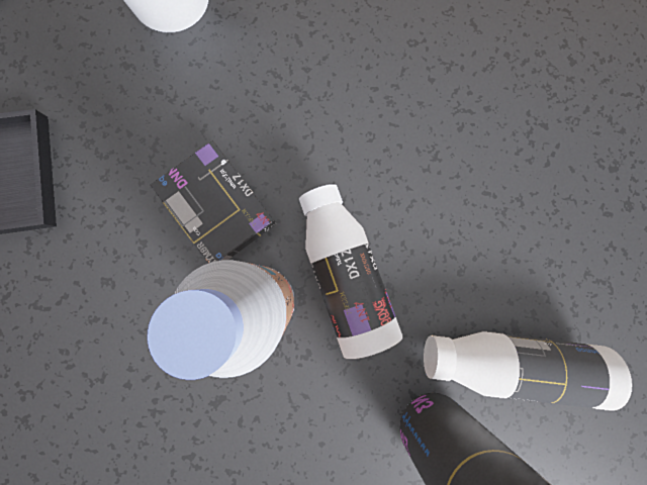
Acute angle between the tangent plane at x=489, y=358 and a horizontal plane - 28 deg
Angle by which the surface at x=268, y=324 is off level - 65 deg
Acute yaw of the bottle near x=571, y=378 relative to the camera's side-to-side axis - 7 deg
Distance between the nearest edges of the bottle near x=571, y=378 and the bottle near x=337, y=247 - 2.3 cm
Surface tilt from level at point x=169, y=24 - 85 deg
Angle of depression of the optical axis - 84 deg
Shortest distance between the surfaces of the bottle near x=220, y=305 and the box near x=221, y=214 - 1.4 cm
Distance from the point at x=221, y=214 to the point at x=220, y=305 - 15.2 cm
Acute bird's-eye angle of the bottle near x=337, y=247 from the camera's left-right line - 70 deg
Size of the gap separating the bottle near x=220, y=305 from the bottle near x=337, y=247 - 2.0 cm
